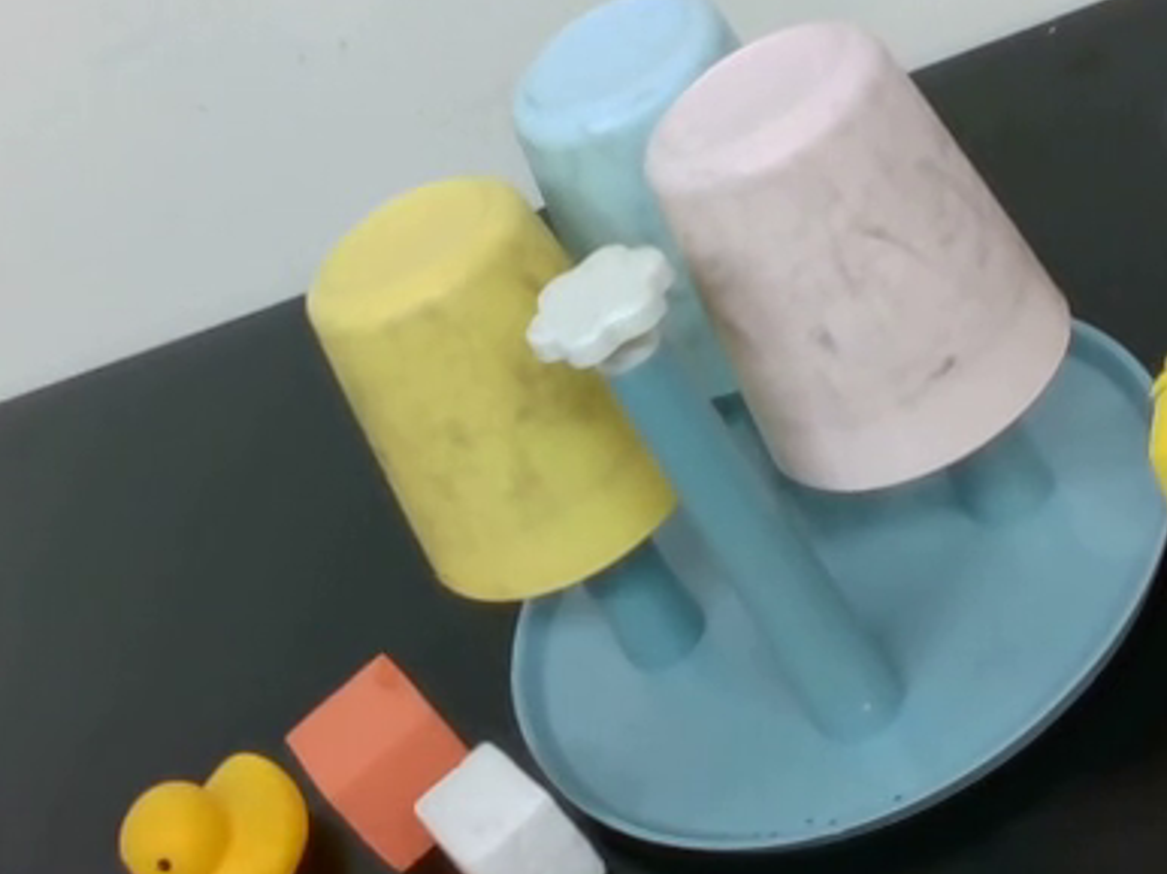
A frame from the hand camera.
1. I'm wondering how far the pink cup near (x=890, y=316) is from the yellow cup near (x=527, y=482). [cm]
Just about 8.3 cm.
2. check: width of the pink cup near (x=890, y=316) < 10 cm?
Yes.
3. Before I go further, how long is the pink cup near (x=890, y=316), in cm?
It measures roughly 9.4 cm.
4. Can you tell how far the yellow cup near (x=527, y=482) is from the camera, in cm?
Its depth is about 38.3 cm.
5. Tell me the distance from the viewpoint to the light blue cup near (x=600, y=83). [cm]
The depth is 40.0 cm.
